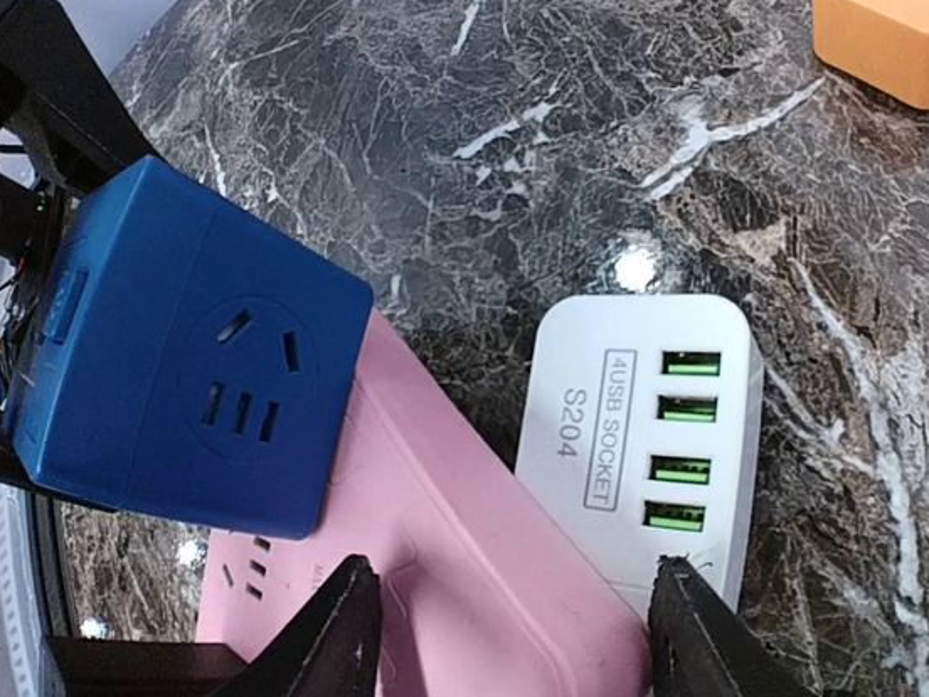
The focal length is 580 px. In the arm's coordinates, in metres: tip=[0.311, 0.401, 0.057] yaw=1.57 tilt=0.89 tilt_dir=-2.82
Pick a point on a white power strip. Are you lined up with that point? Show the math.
White power strip: at (645, 389)
Spot straight below the gripper: (517, 587)
Offset right in the image: about 0.022 m
Offset up in the image: about 0.038 m
Image right, in the arm's axes = (cos(yaw), sin(yaw)) = (cos(1.57), sin(1.57)) = (0.001, 1.000)
Image up, in the arm's axes = (-sin(yaw), cos(yaw)) = (-1.000, 0.001)
Move = offset right * image right + offset up * image up = 0.022 * (0.001, 1.000) + 0.038 * (-1.000, 0.001) = (-0.038, 0.022) m
Goal = tip + move = (0.311, 0.401) + (-0.038, 0.022) = (0.273, 0.423) m
Length of the move = sqrt((-0.038)^2 + 0.022^2) = 0.044 m
Lined up (within 0.02 m)? 0.044 >= 0.02, so no
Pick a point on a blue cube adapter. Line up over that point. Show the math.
Blue cube adapter: at (182, 386)
Spot straight below the gripper: (517, 587)
Offset right in the image: about -0.045 m
Offset up in the image: about 0.031 m
Image right, in the arm's axes = (cos(yaw), sin(yaw)) = (cos(1.57), sin(1.57)) = (0.001, 1.000)
Image up, in the arm's axes = (-sin(yaw), cos(yaw)) = (-1.000, 0.001)
Move = offset right * image right + offset up * image up = -0.045 * (0.001, 1.000) + 0.031 * (-1.000, 0.001) = (-0.031, -0.045) m
Goal = tip + move = (0.311, 0.401) + (-0.031, -0.045) = (0.280, 0.356) m
Length of the move = sqrt((-0.031)^2 + (-0.045)^2) = 0.055 m
Lined up before the move (within 0.02 m)? 0.055 >= 0.02, so no
